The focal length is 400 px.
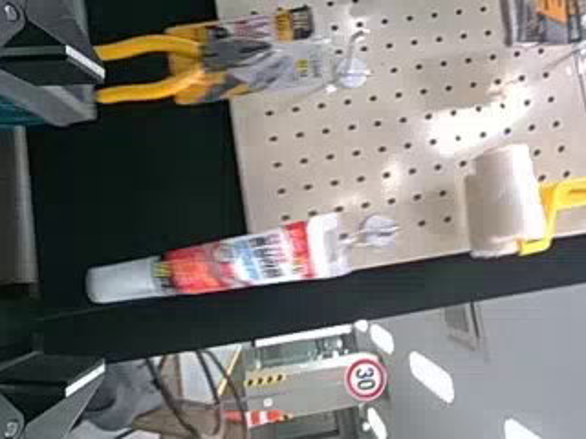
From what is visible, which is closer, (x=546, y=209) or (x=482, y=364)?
(x=546, y=209)

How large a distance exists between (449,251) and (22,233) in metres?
0.487

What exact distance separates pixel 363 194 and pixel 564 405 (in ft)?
11.562

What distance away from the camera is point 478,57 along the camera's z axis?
1.472 ft

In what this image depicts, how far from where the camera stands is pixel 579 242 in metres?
0.468

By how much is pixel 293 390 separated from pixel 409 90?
15.361 feet

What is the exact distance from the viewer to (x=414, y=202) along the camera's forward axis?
17.08 inches

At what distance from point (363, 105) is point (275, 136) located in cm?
10.3

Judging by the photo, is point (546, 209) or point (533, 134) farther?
point (533, 134)

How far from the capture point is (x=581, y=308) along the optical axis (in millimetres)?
2996

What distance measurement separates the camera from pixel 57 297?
0.464 m

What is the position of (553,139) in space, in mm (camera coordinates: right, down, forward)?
(294, -90, 445)

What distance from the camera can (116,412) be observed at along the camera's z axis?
3.494ft

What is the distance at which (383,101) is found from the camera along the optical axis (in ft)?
1.444

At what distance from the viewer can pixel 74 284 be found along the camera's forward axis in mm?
465

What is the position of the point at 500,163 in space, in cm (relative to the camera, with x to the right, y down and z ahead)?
(17.1, -4.6, 32.6)

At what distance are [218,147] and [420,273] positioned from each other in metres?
0.281

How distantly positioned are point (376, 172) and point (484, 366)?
351.8cm

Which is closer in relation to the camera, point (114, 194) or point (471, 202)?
point (471, 202)

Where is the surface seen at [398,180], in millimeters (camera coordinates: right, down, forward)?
(115, -43, 435)

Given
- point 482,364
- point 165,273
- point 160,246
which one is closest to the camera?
point 165,273

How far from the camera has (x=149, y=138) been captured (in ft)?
1.569

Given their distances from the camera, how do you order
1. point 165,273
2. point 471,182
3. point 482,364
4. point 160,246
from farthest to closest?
point 482,364, point 160,246, point 471,182, point 165,273
